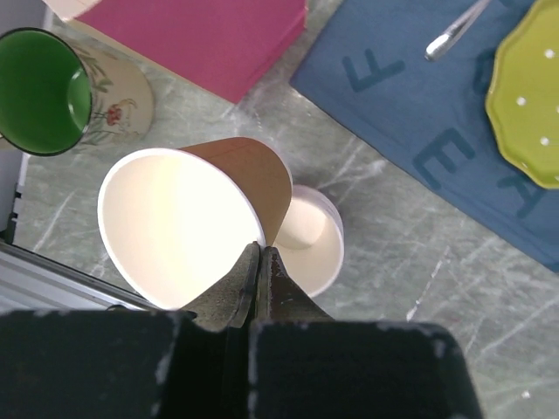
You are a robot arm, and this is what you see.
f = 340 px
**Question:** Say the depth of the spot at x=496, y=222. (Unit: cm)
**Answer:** Around 36.8cm

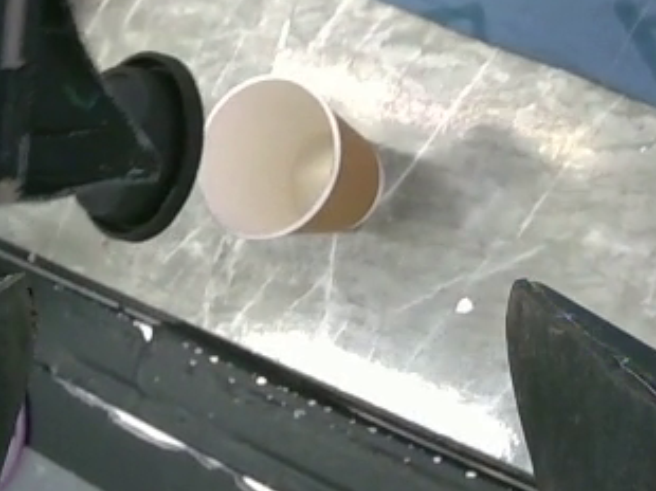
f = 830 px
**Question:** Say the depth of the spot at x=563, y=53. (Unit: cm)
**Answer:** Around 46.2cm

